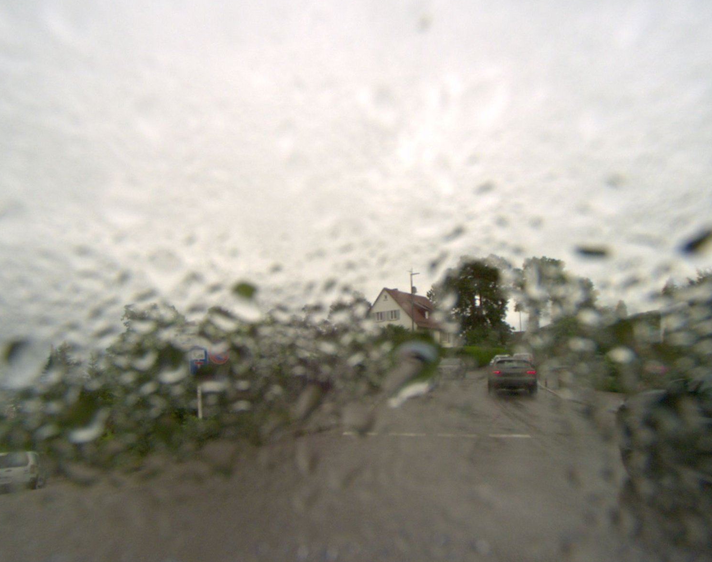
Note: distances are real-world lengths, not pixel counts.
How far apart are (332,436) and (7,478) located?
52.2ft

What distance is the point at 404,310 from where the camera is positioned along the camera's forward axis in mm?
54072

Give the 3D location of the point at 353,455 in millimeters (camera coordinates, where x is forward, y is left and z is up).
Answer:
(7454, 48, -3126)

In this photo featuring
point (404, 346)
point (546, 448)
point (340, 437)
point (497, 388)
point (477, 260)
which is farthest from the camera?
point (477, 260)

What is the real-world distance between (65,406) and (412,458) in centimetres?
6712

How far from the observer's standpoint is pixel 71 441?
2048 inches

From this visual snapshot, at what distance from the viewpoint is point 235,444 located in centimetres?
848

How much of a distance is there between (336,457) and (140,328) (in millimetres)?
76251

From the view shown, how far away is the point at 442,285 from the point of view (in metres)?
75.5

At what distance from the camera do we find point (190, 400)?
9301 millimetres

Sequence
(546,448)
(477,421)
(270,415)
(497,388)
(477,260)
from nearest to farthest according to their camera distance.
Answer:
(546,448) < (270,415) < (477,421) < (497,388) < (477,260)

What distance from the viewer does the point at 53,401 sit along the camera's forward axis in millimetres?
55433

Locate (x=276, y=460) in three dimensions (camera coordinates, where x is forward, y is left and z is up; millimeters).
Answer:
(7364, 1445, -3221)

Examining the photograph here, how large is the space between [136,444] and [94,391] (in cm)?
6037

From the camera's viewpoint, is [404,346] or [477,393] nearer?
[477,393]

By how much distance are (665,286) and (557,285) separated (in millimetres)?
17022

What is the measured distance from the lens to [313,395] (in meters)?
12.8

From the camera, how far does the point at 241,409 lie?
432 inches

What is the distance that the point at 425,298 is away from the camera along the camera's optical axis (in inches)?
2514

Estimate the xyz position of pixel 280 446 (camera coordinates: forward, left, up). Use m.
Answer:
(8.72, 1.63, -3.48)

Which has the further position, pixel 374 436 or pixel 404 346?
pixel 404 346

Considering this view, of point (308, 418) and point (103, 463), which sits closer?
point (308, 418)

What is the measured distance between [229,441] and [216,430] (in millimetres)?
368
